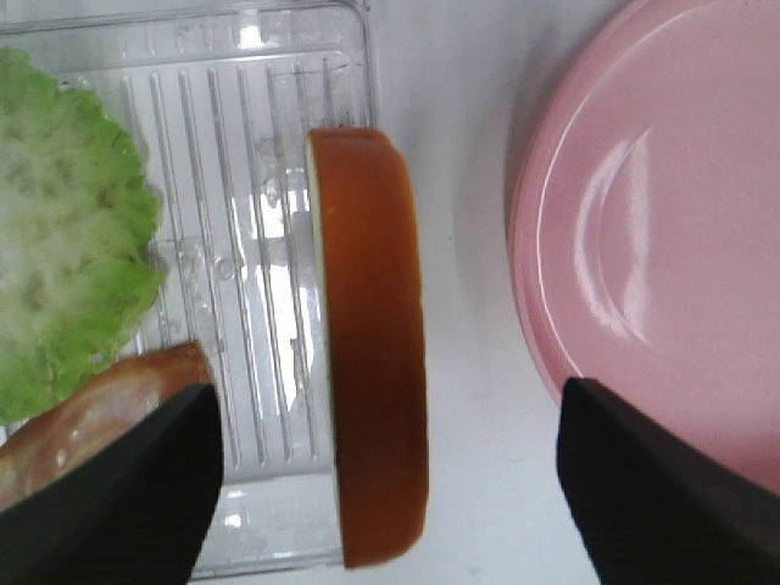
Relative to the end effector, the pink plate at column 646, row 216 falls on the right.
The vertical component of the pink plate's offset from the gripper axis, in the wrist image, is 4 mm up.
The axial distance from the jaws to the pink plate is 133 mm.
